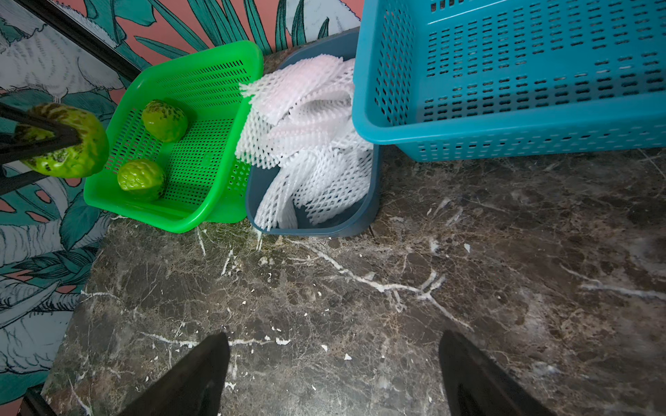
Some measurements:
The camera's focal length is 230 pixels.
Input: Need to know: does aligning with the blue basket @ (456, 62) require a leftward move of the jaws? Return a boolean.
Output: False
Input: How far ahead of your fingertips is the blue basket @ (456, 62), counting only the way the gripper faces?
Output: 10.8 inches.
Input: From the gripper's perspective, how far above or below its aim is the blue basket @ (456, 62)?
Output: 4.5 inches up.
